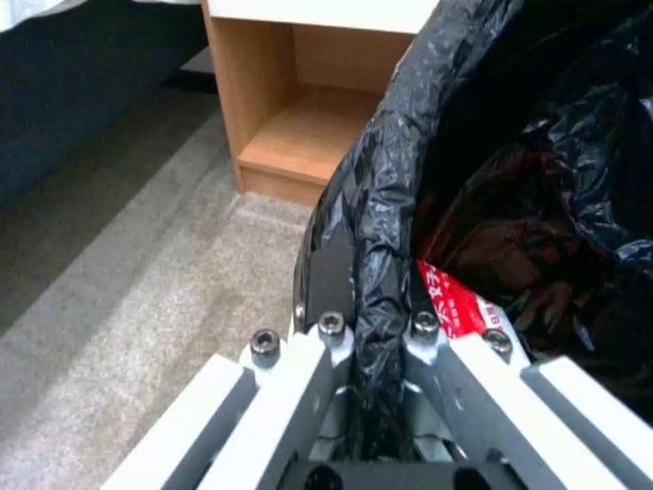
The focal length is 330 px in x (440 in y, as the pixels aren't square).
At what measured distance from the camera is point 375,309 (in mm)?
94

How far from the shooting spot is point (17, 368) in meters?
0.50

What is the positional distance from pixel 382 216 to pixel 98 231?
0.75 metres

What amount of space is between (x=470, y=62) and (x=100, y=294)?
2.133ft

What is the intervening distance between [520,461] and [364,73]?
0.83 m

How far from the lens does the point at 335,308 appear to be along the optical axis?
0.329 ft

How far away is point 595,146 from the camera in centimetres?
18.3

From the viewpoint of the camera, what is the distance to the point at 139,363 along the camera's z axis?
49.6 centimetres

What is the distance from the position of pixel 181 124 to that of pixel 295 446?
97.2cm

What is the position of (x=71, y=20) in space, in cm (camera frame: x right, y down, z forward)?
(-34.8, -23.1, 45.0)

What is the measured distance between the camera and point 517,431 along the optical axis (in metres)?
0.06

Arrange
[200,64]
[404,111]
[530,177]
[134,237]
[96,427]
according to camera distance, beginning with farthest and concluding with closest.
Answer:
1. [200,64]
2. [134,237]
3. [96,427]
4. [530,177]
5. [404,111]

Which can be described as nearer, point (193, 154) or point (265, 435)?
point (265, 435)

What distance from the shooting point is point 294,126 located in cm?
74.4

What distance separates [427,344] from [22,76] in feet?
1.85

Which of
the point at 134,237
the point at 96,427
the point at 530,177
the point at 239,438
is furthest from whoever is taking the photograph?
the point at 134,237

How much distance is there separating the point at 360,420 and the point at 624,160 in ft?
0.62

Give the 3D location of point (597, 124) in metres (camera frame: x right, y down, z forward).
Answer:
(0.149, -0.049, 0.179)

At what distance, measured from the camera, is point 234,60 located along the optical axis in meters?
0.62

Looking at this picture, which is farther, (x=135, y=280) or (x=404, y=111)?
(x=135, y=280)

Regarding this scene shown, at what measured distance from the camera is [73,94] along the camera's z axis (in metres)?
0.48

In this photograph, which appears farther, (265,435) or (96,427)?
(96,427)

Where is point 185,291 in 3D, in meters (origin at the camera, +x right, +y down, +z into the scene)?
(-0.242, 0.061, 0.572)
